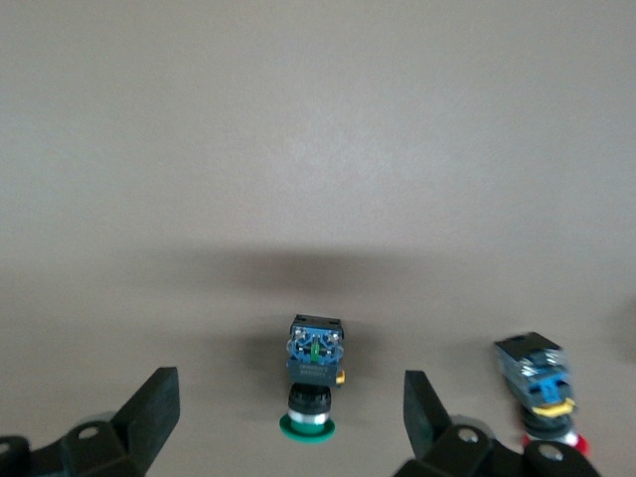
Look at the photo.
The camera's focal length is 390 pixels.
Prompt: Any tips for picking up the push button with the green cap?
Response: Close the jaws on the sides of its body so you don't press the cap.

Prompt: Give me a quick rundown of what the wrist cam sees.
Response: Two push-button switches with blue and black contact blocks are lying on a plain, light grey-beige surface, one with a green cap and one with a red cap. Two black gripper fingers come in from the bottom of the view, and there are soft shadows on the surface.

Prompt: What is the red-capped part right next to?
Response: It's next to the right-hand black gripper finger, which partly covers it.

Prompt: How far does the camera sit from point (292, 218)? [centimetres]
Response: 27.0 cm

